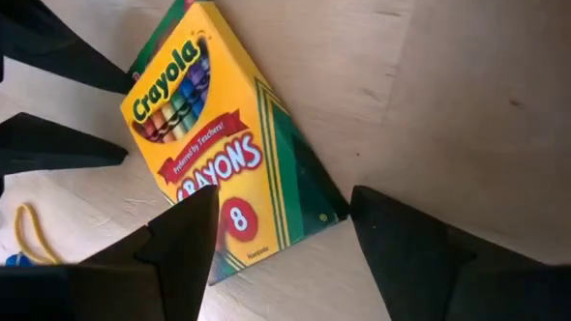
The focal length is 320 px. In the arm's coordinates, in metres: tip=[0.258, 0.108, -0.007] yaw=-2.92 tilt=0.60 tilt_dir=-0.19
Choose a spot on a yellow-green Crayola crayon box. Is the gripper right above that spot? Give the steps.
Yellow-green Crayola crayon box: pixel (215, 131)
Where the gripper would land: (291, 198)
Offset right in the image: about -0.033 m
Offset up in the image: about 0.022 m
Image right, in the arm's axes = (cos(yaw), sin(yaw)) = (cos(-2.92), sin(-2.92)) = (-0.976, -0.220)
Image up, in the arm's axes = (-sin(yaw), cos(yaw)) = (0.220, -0.976)
Move = offset right * image right + offset up * image up = -0.033 * (-0.976, -0.220) + 0.022 * (0.220, -0.976) = (0.037, -0.014) m
New position = tip + move = (0.258, 0.108) + (0.037, -0.014) = (0.295, 0.094) m
Distance to move = sqrt(0.037^2 + (-0.014)^2) = 0.040 m
Lined up (within 0.02 m)? 0.040 >= 0.02, so no
